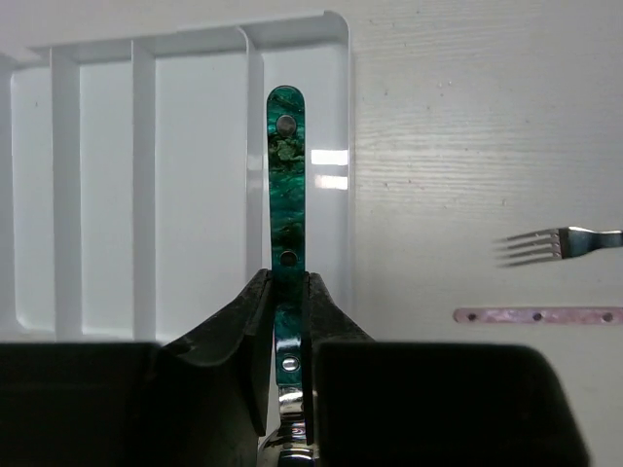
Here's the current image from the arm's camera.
Compute the depth of point (411, 177) in camera coordinates.

The camera is separated from point (411, 177) by 30.6 centimetres.

point (466, 180) further than 20 centimetres from cam

yes

Find the real distance, not the image one, between the fork tines at (545, 244) and the teal-handled spoon at (287, 186).

The direct distance between the fork tines at (545, 244) and the teal-handled spoon at (287, 186) works out to 25.0 centimetres.

please estimate depth for the fork tines at (545, 244)

The camera's distance to the fork tines at (545, 244) comes out to 28.9 centimetres.

please estimate depth for the teal-handled spoon at (287, 186)

The camera is separated from the teal-handled spoon at (287, 186) by 12.8 centimetres.

